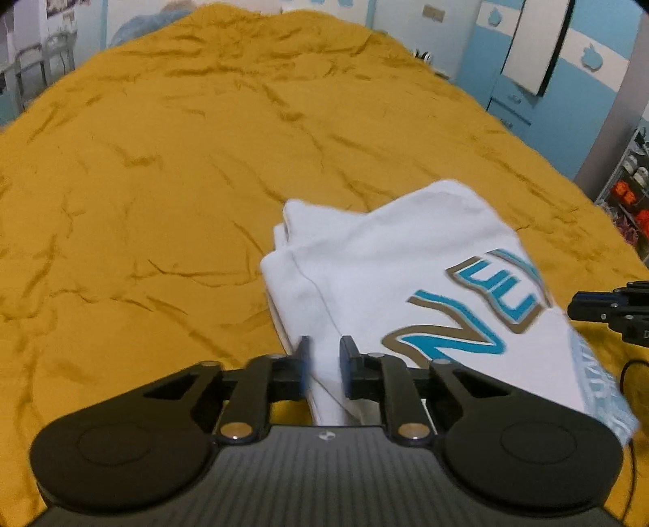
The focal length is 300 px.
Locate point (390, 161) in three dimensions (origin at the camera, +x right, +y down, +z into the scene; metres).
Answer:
(0.096, -0.152, 0.394)

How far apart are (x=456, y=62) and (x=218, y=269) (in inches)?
87.97

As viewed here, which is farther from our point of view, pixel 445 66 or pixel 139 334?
pixel 445 66

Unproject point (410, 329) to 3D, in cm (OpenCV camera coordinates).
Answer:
(5.7, 3.7, 18.3)

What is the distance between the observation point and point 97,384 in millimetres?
148

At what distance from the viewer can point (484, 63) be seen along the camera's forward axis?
1.385m

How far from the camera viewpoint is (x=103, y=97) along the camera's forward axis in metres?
0.550

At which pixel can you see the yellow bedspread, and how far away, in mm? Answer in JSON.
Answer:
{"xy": [170, 170], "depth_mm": 322}

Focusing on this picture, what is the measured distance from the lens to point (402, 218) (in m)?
0.268

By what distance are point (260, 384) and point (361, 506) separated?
51 mm

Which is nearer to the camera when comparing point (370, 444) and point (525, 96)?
point (370, 444)

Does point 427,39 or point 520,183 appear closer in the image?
point 520,183

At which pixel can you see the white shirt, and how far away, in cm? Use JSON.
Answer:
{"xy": [390, 260], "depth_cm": 23.2}

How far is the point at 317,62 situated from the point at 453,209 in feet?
2.465

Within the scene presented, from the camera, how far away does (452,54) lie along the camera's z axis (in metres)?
1.527

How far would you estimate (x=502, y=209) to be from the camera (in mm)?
365

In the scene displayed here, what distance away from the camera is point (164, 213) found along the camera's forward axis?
0.271 metres

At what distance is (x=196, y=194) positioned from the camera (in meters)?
0.298

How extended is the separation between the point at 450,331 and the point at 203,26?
4.488 feet
